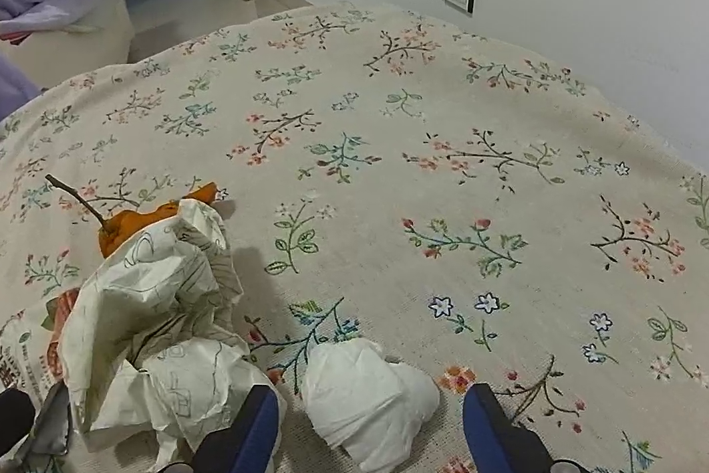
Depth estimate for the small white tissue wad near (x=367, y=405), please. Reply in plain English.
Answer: Its depth is about 0.114 m.
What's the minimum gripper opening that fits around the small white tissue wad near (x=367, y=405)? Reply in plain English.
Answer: 0.039 m
